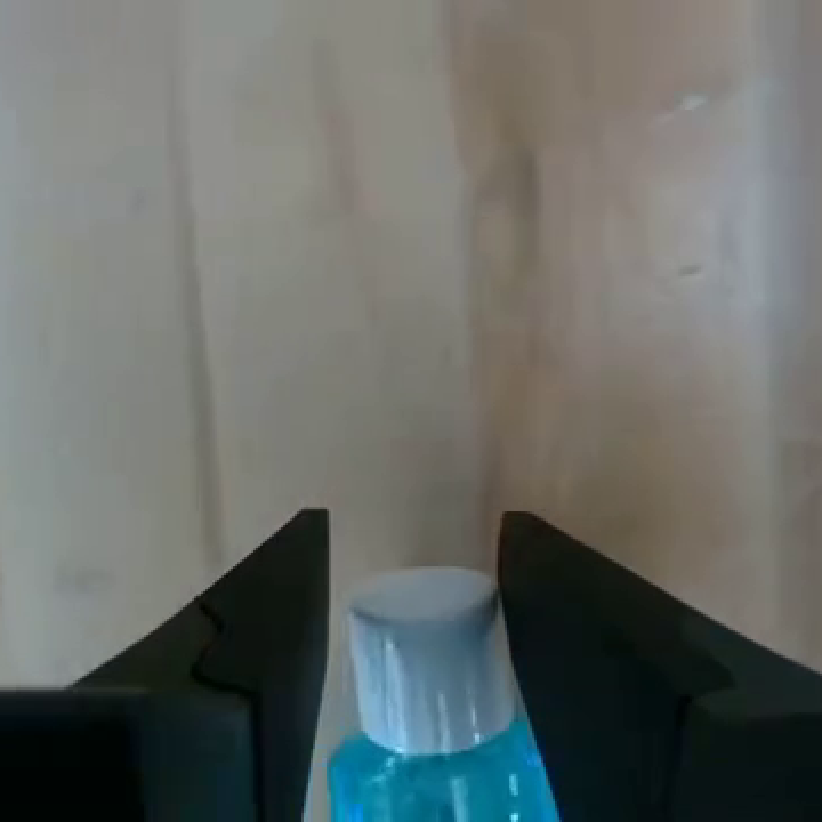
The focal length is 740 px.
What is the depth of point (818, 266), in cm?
10.5
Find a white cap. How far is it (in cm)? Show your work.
Pixel: (428, 649)
Opposite edges: (414, 569), (444, 751)
Apparent size = √((444 - 414)² + (751 - 569)²) = 184 px
True size ≈ 2.6 cm
Depth = focal length × true size / apparent size = 740 × 2.6 / 184 = 10.5 cm
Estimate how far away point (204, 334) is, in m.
0.121
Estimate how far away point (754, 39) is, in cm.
10.3
